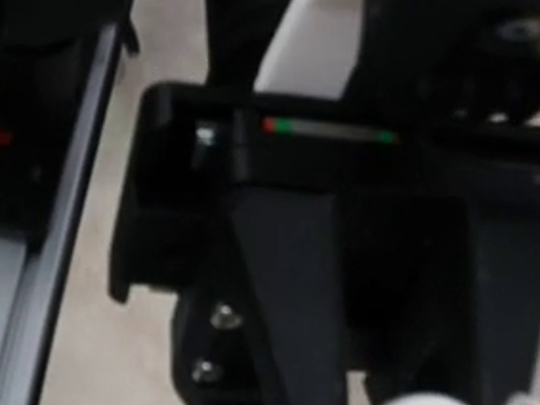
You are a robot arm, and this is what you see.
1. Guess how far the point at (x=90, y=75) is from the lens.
The depth is 60.1 cm.
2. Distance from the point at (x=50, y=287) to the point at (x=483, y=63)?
About 38.2 cm.
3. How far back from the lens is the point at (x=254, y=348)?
Estimated at 17.6 cm.
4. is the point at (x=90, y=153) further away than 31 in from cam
No
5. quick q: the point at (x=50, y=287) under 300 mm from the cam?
No
